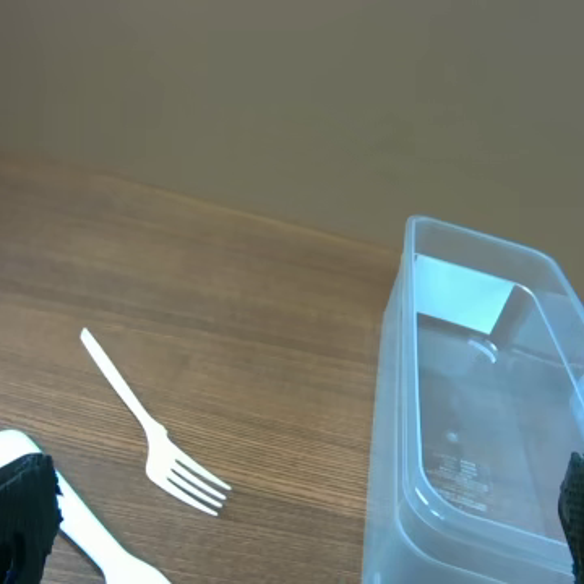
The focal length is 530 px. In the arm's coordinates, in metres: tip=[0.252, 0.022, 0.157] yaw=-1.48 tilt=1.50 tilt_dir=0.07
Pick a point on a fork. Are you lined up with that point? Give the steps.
Fork: pixel (153, 437)
Spot straight below the gripper: below the picture
Offset right in the picture: about -0.052 m
Offset up in the picture: about 0.158 m
Picture right, in the arm's axes = (cos(yaw), sin(yaw)) = (cos(-1.48), sin(-1.48)) = (0.091, -0.996)
Picture up, in the arm's axes = (-sin(yaw), cos(yaw)) = (0.996, 0.091)
Move = offset right * picture right + offset up * picture up = -0.052 * (0.091, -0.996) + 0.158 * (0.996, 0.091) = (0.153, 0.066) m
New position = tip + move = (0.252, 0.022) + (0.153, 0.066) = (0.405, 0.088) m
Length of the move = sqrt(0.153^2 + 0.066^2) = 0.167 m
Lined up (within 0.02 m)? 0.167 >= 0.02, so no
